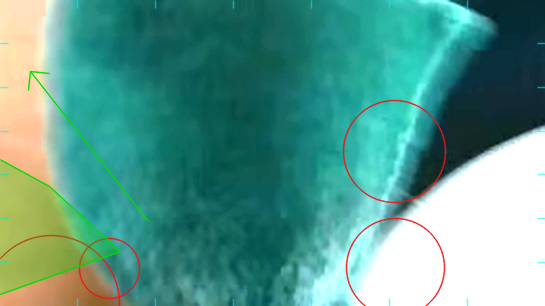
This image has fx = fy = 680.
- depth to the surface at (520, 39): 7 in.
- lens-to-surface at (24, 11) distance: 7 in.
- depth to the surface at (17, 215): 6 in.
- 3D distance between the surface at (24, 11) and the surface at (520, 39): 5 in.
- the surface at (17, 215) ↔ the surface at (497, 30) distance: 5 in.
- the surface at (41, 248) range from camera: 6 in.
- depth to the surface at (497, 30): 7 in.
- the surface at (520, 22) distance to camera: 7 in.
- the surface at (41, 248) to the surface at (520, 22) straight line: 5 in.
